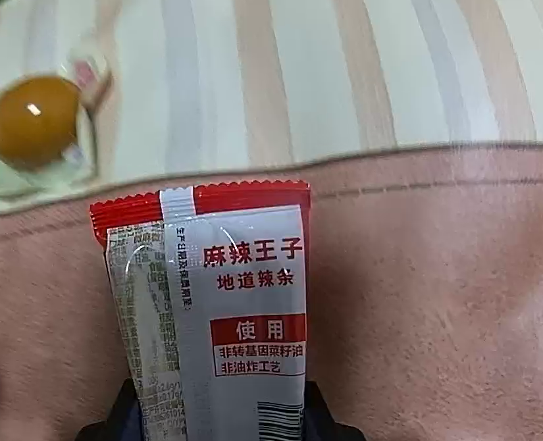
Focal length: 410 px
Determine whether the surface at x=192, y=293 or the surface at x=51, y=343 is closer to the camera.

surface at x=192, y=293

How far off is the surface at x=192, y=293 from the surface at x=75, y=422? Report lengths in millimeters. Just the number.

86

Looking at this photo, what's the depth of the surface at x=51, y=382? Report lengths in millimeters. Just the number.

128

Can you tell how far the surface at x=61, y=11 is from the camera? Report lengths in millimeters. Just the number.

159

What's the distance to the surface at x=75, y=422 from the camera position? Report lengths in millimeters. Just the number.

123

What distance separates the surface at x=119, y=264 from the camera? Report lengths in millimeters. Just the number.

93

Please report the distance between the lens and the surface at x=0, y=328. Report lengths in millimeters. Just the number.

134

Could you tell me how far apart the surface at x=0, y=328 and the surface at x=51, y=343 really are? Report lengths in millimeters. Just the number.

29

